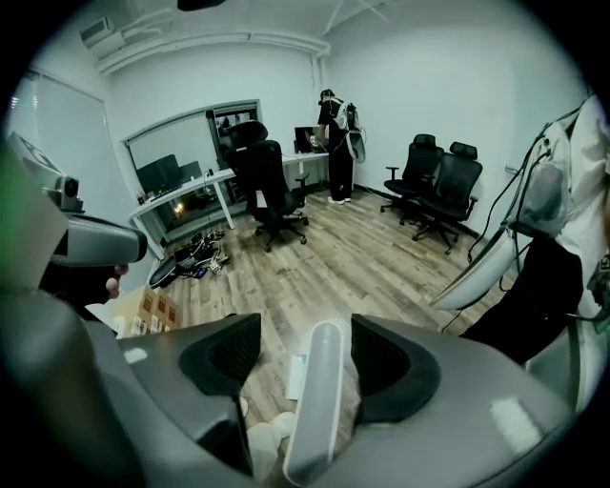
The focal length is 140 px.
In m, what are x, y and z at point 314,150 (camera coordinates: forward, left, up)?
(2.376, -0.201, 1.772)

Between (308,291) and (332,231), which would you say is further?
(332,231)

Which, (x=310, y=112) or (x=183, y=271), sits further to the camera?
(x=310, y=112)

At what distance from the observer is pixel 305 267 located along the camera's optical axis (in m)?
1.277

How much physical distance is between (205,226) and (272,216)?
170.1 cm

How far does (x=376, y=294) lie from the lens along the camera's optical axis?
39.01 inches

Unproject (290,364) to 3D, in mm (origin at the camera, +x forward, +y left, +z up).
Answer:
(692, 74, -682)

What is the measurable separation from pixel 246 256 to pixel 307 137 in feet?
7.478

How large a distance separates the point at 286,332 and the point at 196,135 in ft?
9.420

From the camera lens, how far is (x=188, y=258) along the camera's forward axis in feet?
4.269

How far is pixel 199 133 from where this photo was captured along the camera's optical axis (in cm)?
163.3

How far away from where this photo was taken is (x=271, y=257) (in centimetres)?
142.6

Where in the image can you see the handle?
(316, 396)

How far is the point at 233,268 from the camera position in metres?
1.364

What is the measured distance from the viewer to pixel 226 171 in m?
1.792

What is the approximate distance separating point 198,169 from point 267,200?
5.248 feet

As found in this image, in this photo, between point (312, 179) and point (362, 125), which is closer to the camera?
point (362, 125)

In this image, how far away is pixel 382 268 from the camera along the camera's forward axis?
1179 mm
